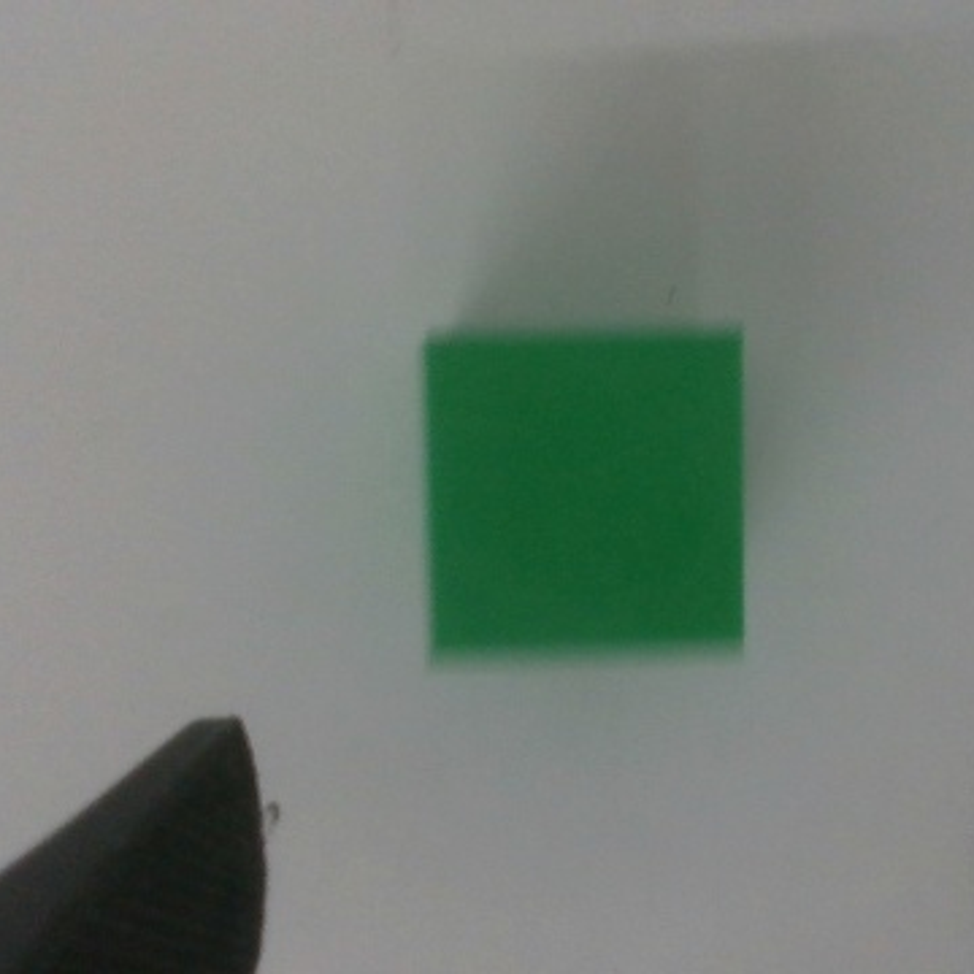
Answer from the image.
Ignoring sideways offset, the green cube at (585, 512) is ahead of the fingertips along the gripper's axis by 0.066 metres.
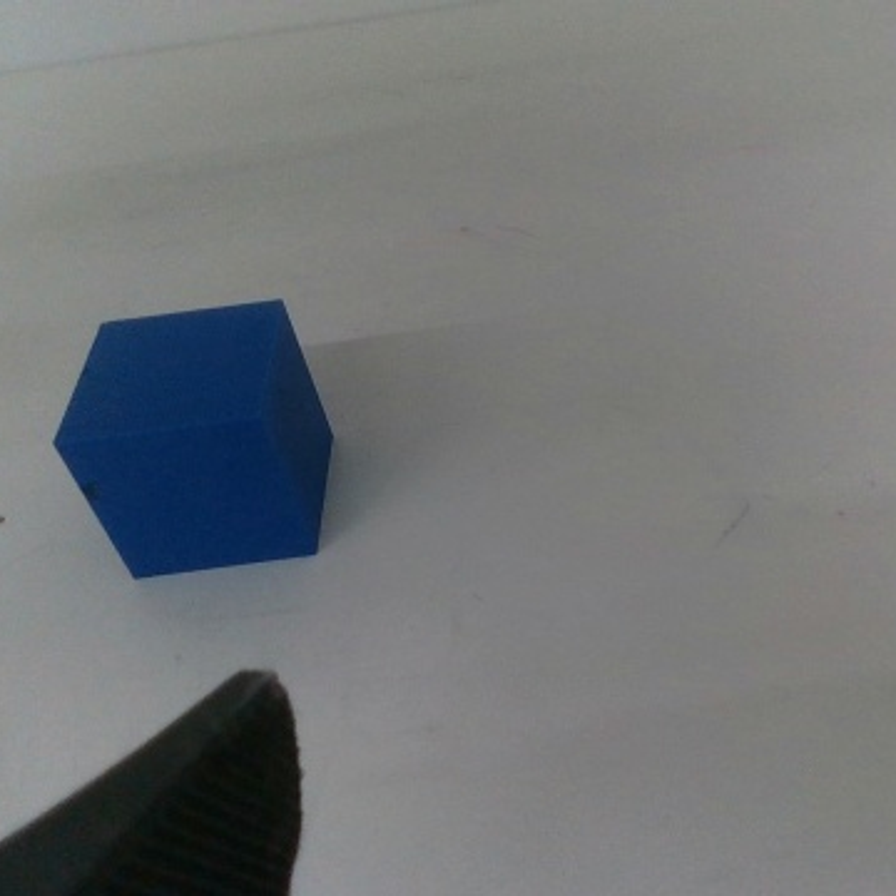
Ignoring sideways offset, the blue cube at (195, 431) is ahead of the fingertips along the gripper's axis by 0.159 metres.
